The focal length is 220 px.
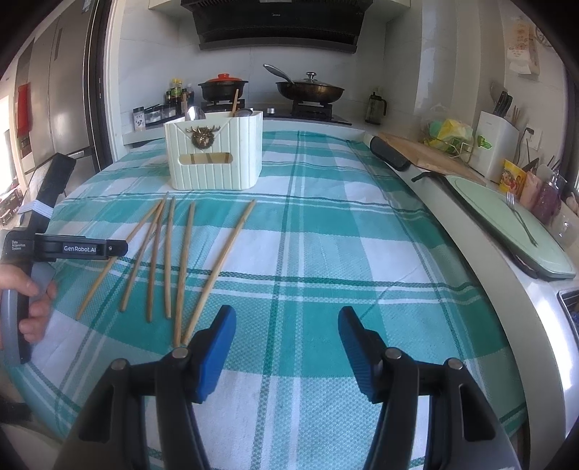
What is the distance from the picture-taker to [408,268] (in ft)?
0.760

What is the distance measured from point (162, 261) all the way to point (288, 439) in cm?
21.0

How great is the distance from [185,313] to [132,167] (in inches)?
21.08

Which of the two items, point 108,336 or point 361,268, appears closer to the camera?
point 108,336

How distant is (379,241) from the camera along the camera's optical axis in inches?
10.54

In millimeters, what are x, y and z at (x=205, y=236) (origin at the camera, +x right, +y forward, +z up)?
(-98, 258, 17)

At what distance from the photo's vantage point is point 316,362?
0.150 meters

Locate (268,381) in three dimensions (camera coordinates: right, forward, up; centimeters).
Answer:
(-1.2, 13.6, -9.2)

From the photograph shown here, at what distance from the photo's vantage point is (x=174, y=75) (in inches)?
36.57

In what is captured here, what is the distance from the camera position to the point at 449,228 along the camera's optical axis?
27.0 cm

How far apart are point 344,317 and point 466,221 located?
259 millimetres

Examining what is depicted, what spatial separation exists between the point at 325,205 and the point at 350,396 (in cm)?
26.6

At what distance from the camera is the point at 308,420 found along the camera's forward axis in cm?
11.4

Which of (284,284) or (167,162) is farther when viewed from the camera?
(167,162)

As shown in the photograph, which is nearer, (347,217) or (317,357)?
(317,357)

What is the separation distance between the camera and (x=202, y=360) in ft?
0.228

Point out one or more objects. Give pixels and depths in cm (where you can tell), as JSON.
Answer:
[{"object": "cutting board", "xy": [416, 148]}, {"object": "wok", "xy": [309, 90], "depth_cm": 75.7}, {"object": "teal checked cloth", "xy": [326, 253], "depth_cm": 24.6}, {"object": "fork", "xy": [521, 217]}, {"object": "cream ribbed utensil holder", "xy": [214, 152], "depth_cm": 31.5}, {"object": "clay pot", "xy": [223, 87], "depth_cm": 79.4}]

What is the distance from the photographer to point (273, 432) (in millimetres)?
107
